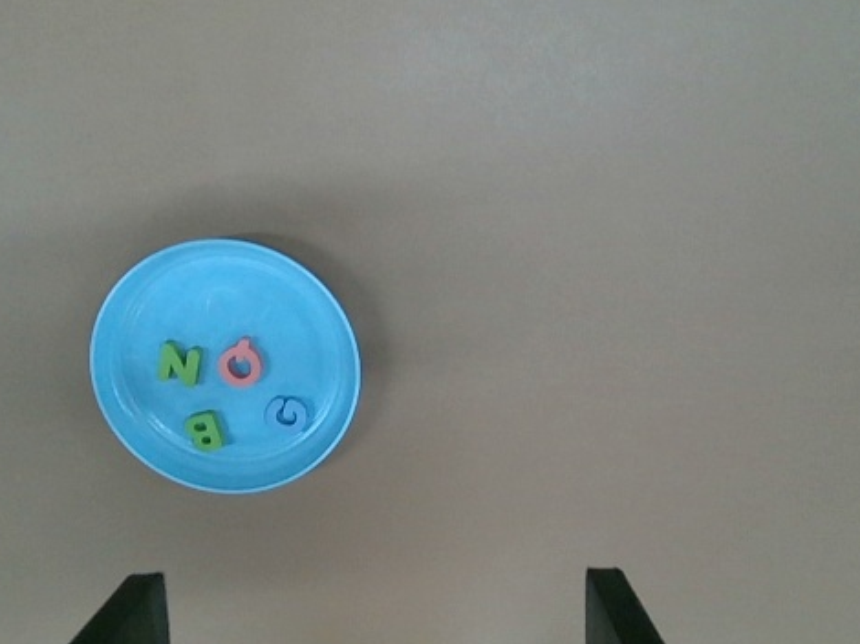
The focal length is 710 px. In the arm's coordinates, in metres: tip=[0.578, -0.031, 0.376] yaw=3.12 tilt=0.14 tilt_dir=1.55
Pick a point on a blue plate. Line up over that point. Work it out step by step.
Blue plate: at (225, 368)
Going straight down, the gripper lands at: (402, 275)
Gap right in the picture: about -0.134 m
Gap up in the picture: about -0.067 m
Picture right, in the arm's axes = (cos(yaw), sin(yaw)) = (cos(3.12), sin(3.12)) = (-1.000, 0.022)
Picture up, in the arm's axes = (-sin(yaw), cos(yaw)) = (-0.022, -1.000)
Move = gap right * picture right + gap up * picture up = -0.134 * (-1.000, 0.022) + (-0.067) * (-0.022, -1.000) = (0.135, 0.064) m
New position = tip + move = (0.578, -0.031) + (0.135, 0.064) = (0.713, 0.033) m
Length of the move = sqrt(0.135^2 + 0.064^2) = 0.149 m
Lined up to begin with (within 0.02 m)? 0.149 >= 0.02, so no
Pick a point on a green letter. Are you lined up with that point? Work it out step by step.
Green letter: at (172, 363)
Going straight down, the gripper lands at: (402, 275)
Gap right in the picture: about -0.174 m
Gap up in the picture: about -0.063 m
Picture right, in the arm's axes = (cos(yaw), sin(yaw)) = (cos(3.12), sin(3.12)) = (-1.000, 0.022)
Picture up, in the arm's axes = (-sin(yaw), cos(yaw)) = (-0.022, -1.000)
Move = gap right * picture right + gap up * picture up = -0.174 * (-1.000, 0.022) + (-0.063) * (-0.022, -1.000) = (0.175, 0.059) m
New position = tip + move = (0.578, -0.031) + (0.175, 0.059) = (0.753, 0.028) m
Length of the move = sqrt(0.175^2 + 0.059^2) = 0.185 m
Lined up (within 0.02 m)? 0.185 >= 0.02, so no
